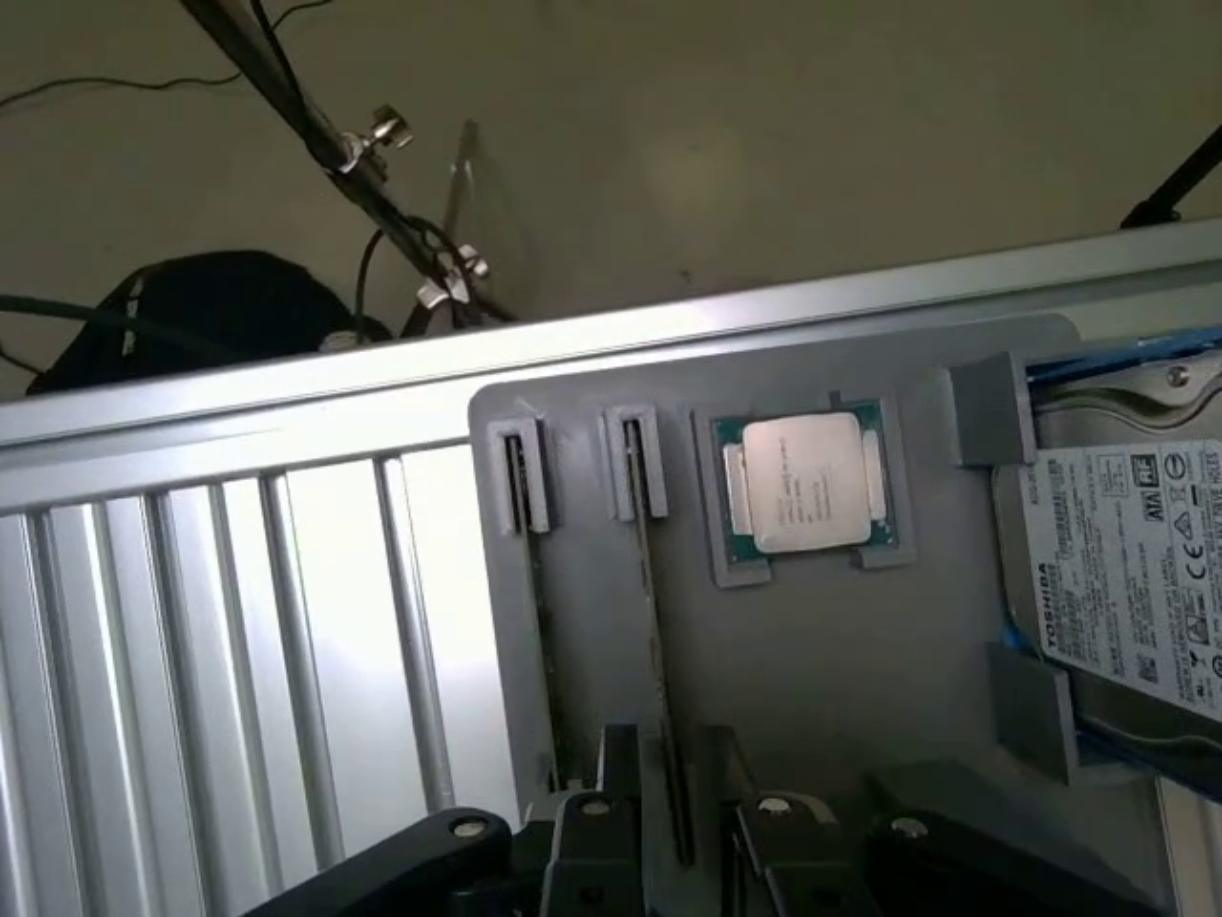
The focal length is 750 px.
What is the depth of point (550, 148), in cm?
112.2
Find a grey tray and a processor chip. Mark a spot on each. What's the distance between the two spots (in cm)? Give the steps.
Grey tray: at (820, 671), depth ≈ 24.8 cm
Processor chip: at (804, 484), depth ≈ 23.6 cm
Difference in the image plane ≈ 6.3 cm
Depth difference = 24.8 - 23.6 = 1.2 cm
Distance = √(difference in the image plane² + depth difference²) = √(6.3² + 1.2²) = 6.4 cm
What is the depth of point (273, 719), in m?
0.25
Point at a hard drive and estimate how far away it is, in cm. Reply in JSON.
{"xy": [1127, 554], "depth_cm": 18.4}
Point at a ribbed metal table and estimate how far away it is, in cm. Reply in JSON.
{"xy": [251, 650], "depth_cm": 25.3}
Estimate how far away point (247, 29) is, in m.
0.30
